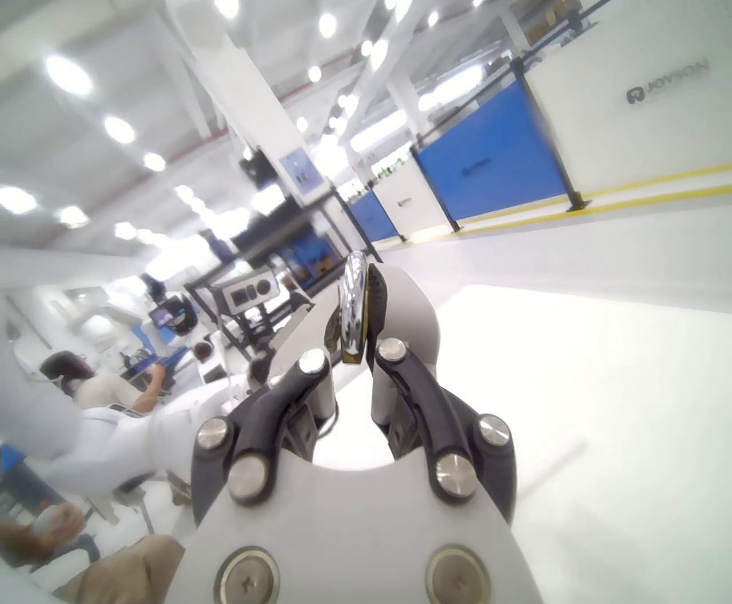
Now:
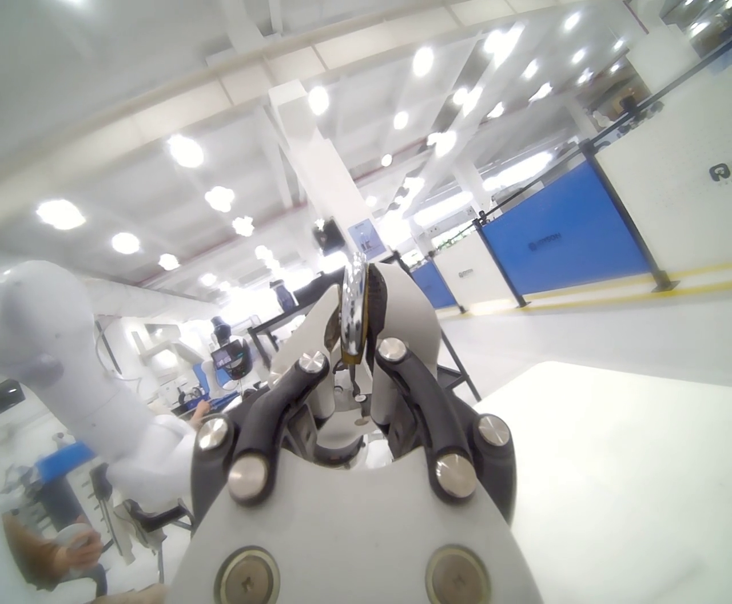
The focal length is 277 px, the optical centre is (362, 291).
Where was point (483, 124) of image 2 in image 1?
[418, 32]
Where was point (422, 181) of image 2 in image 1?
[357, 99]
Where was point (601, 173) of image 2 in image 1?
[529, 94]
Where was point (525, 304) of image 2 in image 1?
[458, 229]
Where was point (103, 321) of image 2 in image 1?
[13, 294]
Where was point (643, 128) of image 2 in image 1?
[571, 46]
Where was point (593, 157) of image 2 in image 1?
[522, 77]
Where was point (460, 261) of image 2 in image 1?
[399, 189]
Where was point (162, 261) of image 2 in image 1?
[66, 216]
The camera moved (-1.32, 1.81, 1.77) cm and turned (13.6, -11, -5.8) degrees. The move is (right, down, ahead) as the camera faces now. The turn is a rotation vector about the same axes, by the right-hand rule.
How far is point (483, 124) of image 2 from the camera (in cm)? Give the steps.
Same point in image 1: (418, 32)
Lens distortion: too large to triangulate
Estimated depth ≈ 535.5 cm
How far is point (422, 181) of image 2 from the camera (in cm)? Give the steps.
Same point in image 1: (357, 99)
Lens distortion: small
Corrected for the turn = (357, 99) rotated by (-13.6, 11, 5.8) degrees = (423, 184)
Disparity in y = 184 − 181 = 3 px, too small to triangulate
Estimated depth ≈ 582.6 cm
